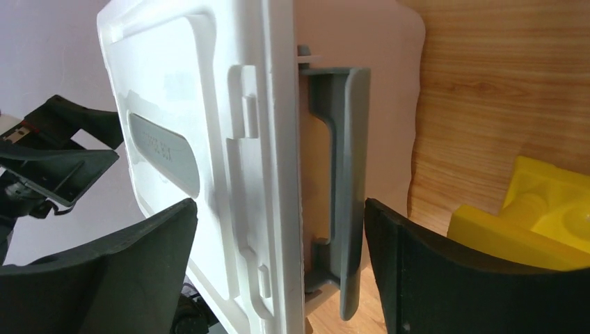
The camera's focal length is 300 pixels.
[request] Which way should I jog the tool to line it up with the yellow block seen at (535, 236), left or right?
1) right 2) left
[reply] 1
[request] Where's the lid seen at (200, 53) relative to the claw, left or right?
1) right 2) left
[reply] 2
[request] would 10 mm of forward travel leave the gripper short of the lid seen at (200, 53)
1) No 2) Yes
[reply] 2
